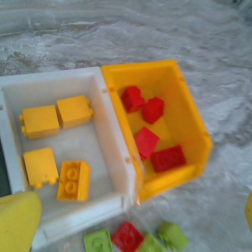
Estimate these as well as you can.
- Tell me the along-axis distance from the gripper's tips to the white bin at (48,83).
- approximately 168 mm
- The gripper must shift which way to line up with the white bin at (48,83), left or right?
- left
